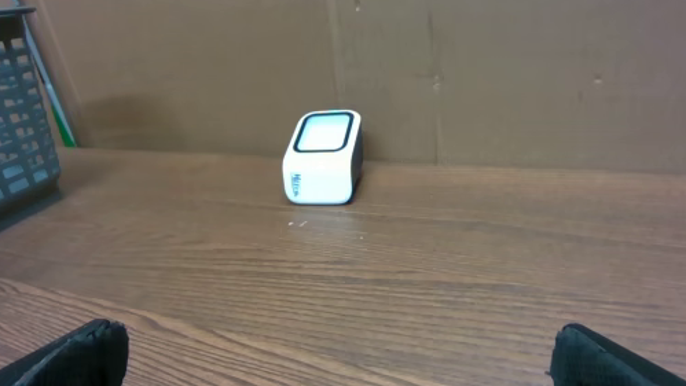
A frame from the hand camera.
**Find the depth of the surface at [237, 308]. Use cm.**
40.9 centimetres

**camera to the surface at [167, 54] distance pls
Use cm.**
77.0 centimetres

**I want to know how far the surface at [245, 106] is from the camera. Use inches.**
29.2 inches

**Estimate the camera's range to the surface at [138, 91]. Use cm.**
84.4 centimetres

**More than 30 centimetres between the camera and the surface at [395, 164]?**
yes

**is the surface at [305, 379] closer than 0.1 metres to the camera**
no

